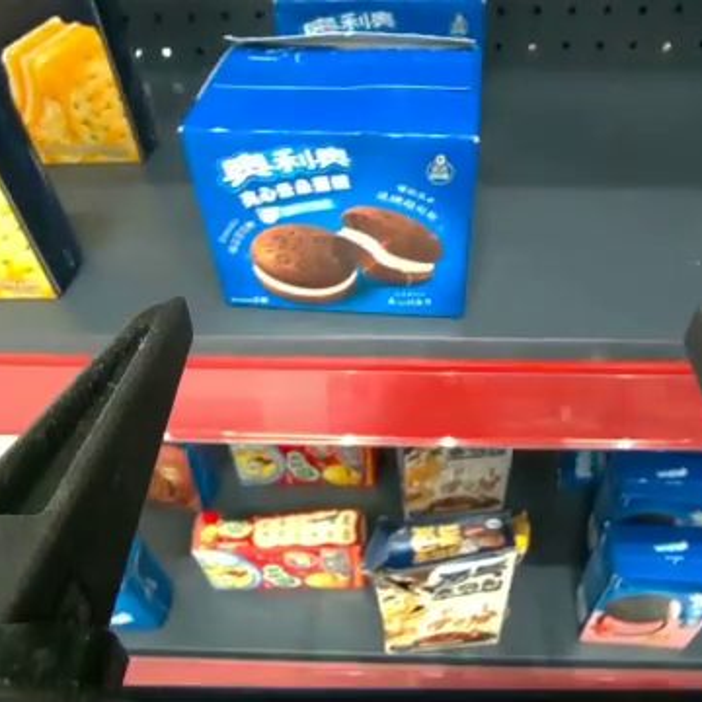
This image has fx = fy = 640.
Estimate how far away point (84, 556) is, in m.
0.081
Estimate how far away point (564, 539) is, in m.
0.637
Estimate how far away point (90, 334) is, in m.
0.284
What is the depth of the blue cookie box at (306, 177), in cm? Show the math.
Physical span: about 10.8 cm
Edges: (192, 174), (475, 182)
Span in pixels = sqrt((475 - 192)^2 + (182 - 174)^2) = 283 px
Distance = focal length * physical span / span in pixels = 640 * 10.8 / 283 = 24.4 cm
